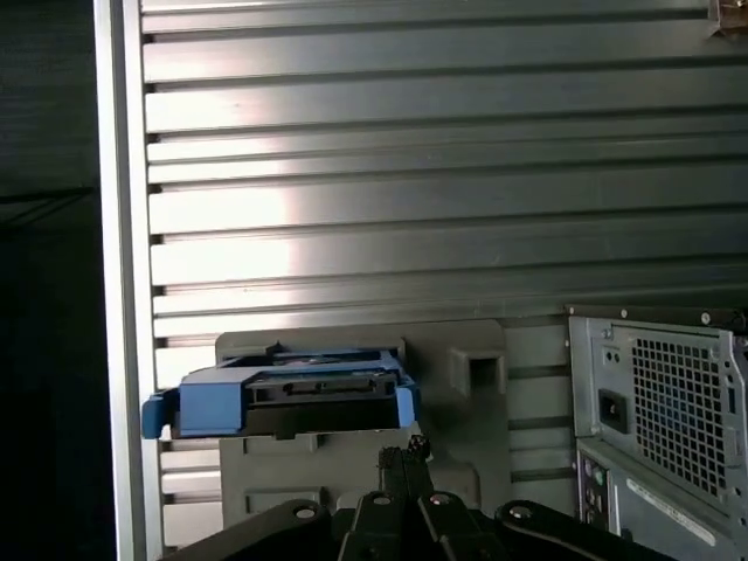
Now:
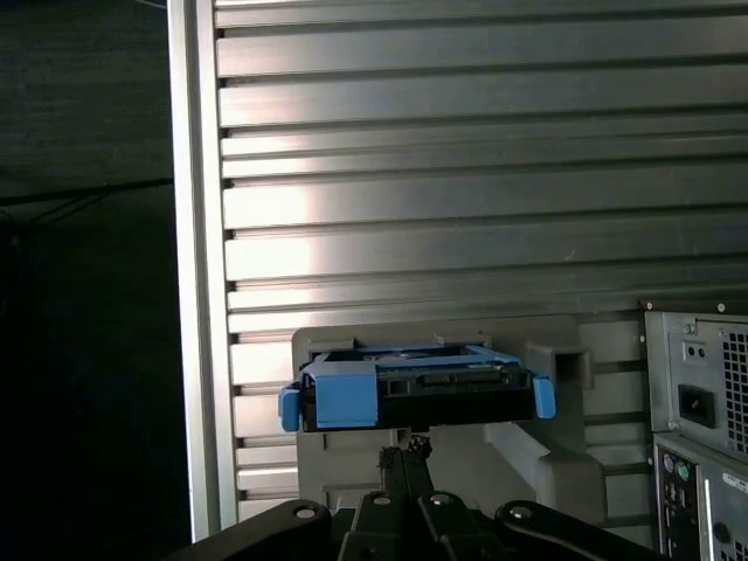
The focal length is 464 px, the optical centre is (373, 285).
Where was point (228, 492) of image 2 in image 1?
[152, 496]
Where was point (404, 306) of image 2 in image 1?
[329, 311]
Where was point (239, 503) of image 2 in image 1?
[163, 506]
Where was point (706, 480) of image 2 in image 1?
[615, 486]
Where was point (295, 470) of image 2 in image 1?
[218, 474]
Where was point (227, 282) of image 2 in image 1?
[153, 286]
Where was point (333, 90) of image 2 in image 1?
[259, 95]
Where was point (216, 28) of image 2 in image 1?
[143, 33]
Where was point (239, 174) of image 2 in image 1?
[165, 179]
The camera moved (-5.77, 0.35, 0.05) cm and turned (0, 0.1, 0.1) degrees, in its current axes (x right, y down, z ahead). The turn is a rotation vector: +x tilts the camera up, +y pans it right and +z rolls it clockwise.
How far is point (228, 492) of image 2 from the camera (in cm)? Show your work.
Match in image 1: (152, 496)
Lens distortion: small
With the camera's turn undone = (152, 496) rotated by (0, -0.1, -0.1) degrees = (151, 497)
Shift in x = 151 − 228 = -77 px
Pixels from centre = 151 − 373 = -222 px
Depth = (focal length × move right − pixels from centre × move ahead) / shift = (464 × (-5.77) − (-222) × 0.05) / (-77) = (-2677.28 − (-11.1)) / (-77) = -2666.18 / (-77) = 34.6 cm
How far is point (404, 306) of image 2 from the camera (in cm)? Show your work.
Match in image 1: (329, 311)
Lens distortion: small
With the camera's turn undone = (329, 311) rotated by (0, -0.1, -0.1) degrees = (328, 311)
Shift in x = 328 − 404 = -76 px
Pixels from centre = 328 − 373 = -45 px
Depth = (focal length × move right − pixels from centre × move ahead) / shift = (464 × (-5.77) − (-45) × 0.05) / (-76) = (-2677.28 − (-2.25)) / (-76) = -2675.03 / (-76) = 35.2 cm
